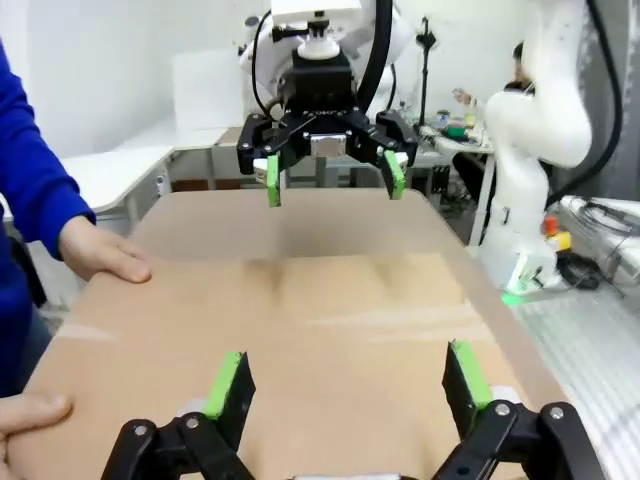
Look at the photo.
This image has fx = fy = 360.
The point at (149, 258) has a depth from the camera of 34 centimetres.
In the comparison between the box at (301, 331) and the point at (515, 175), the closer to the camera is the box at (301, 331).
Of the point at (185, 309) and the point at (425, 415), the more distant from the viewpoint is the point at (185, 309).
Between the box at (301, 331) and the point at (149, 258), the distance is 18 centimetres.
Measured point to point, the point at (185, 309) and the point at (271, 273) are 8 centimetres apart.
